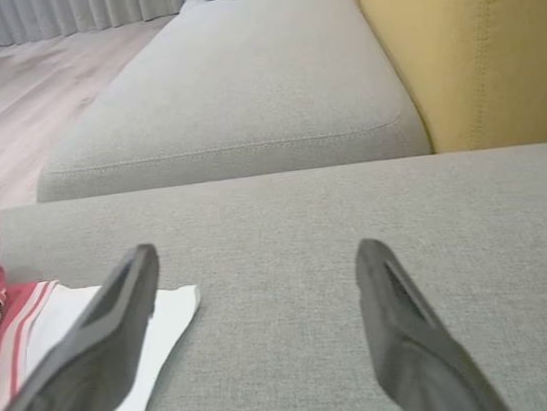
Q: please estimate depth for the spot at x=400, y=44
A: 81.1 cm.
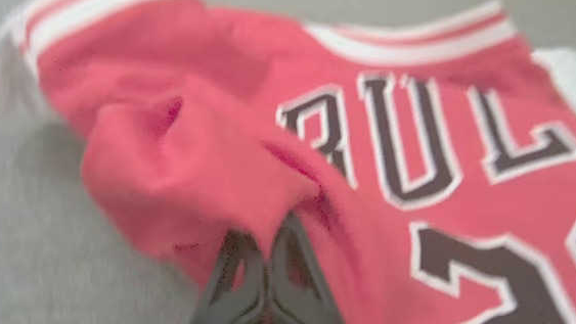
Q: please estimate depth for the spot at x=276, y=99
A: 18.8 cm.
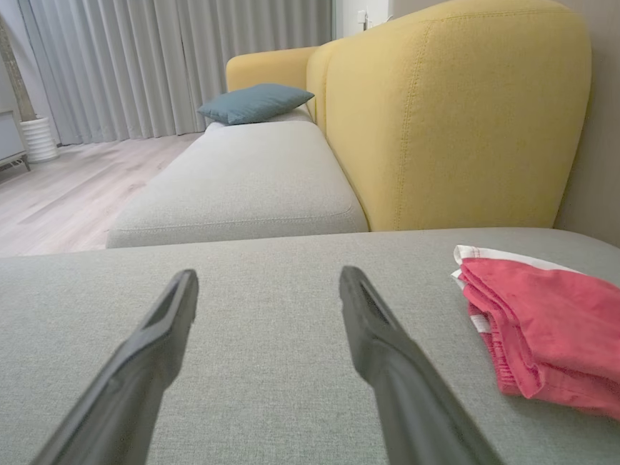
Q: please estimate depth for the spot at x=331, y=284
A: 40.0 cm.
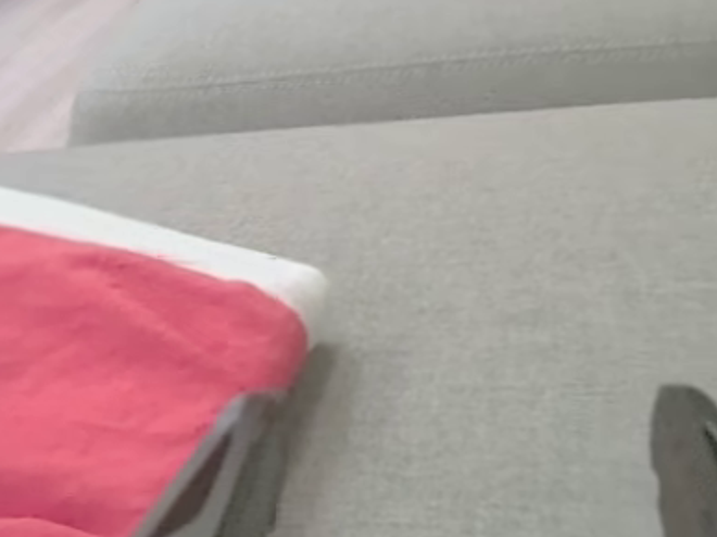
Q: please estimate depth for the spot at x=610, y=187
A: 34.7 cm.
